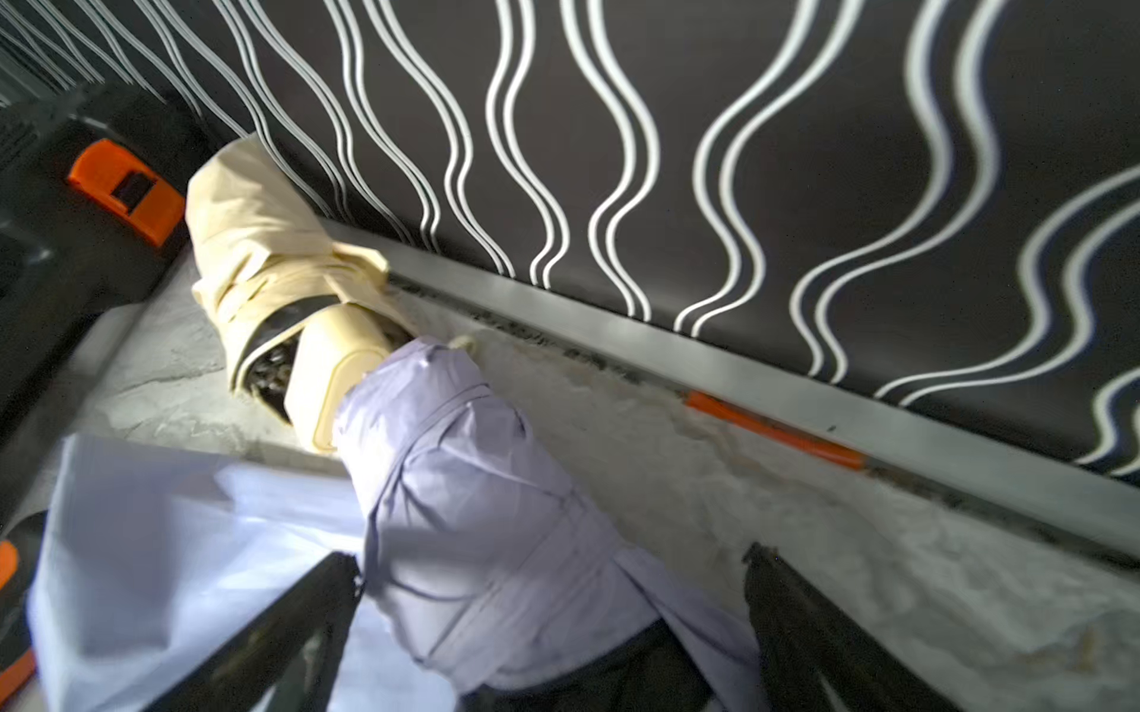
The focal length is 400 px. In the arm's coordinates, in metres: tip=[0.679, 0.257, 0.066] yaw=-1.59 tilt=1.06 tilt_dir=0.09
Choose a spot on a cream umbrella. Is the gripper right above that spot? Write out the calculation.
Cream umbrella: pixel (265, 265)
Where the gripper would land: (581, 591)
Gap right in the image: about -0.121 m
Gap up in the image: about 0.106 m
Image right, in the arm's axes = (cos(yaw), sin(yaw)) = (cos(-1.59), sin(-1.59)) = (-0.019, -1.000)
Image up, in the arm's axes = (-sin(yaw), cos(yaw)) = (1.000, -0.019)
Move = gap right * image right + gap up * image up = -0.121 * (-0.019, -1.000) + 0.106 * (1.000, -0.019) = (0.108, 0.119) m
Target = tip + move = (0.679, 0.257) + (0.108, 0.119) = (0.787, 0.376) m
Distance to move = sqrt(0.108^2 + 0.119^2) = 0.161 m
Lined up (within 0.02 m)? 0.161 >= 0.02, so no
